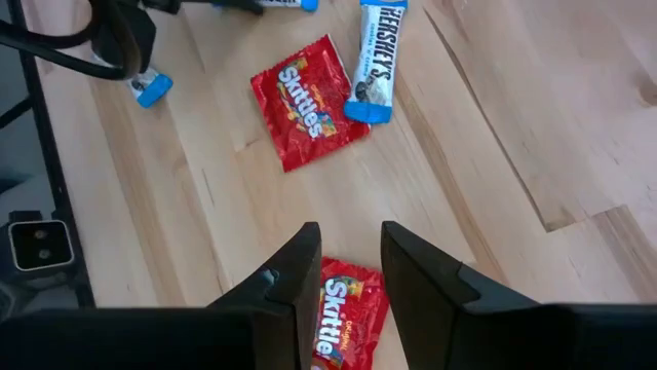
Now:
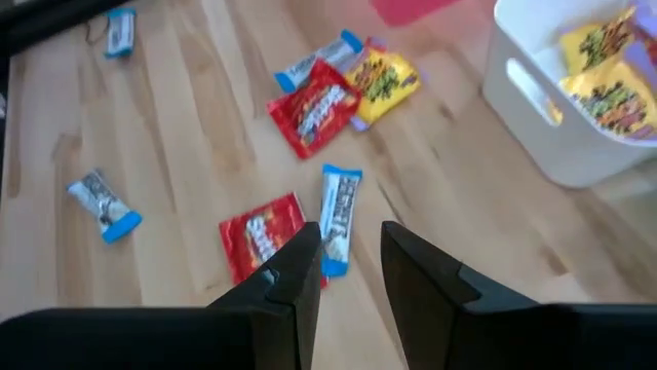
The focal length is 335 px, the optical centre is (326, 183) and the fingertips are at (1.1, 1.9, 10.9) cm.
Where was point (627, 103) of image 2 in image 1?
out of view
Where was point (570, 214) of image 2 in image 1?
out of view
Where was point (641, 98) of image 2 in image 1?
out of view
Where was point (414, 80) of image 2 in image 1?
out of view
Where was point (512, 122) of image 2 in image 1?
out of view
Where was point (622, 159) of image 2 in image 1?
out of view
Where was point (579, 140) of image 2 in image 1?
out of view
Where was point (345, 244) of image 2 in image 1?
[389, 86]
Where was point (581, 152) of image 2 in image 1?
out of view
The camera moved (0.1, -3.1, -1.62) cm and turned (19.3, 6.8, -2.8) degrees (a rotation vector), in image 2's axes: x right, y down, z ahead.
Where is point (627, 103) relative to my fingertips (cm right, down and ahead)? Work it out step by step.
In image 1: out of view, so can't triangulate
Depth by eye ≈ 24.3 cm
Right of the camera ≈ 22.3 cm
Down from the camera ≈ -5.9 cm
Offset = (right, down, depth) - fingertips = (22.3, -5.9, 24.3) - (1.1, 1.9, 10.9) = (21.2, -7.8, 13.4) cm
Would closing now pinch that exact spot? no
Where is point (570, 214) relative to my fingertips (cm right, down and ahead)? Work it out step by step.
In image 1: out of view, so can't triangulate
Depth by eye ≈ 24.3 cm
Right of the camera ≈ 18.0 cm
Down from the camera ≈ 2.3 cm
Offset = (right, down, depth) - fingertips = (18.0, 2.3, 24.3) - (1.1, 1.9, 10.9) = (16.9, 0.4, 13.4) cm
Would closing now pinch that exact spot? no
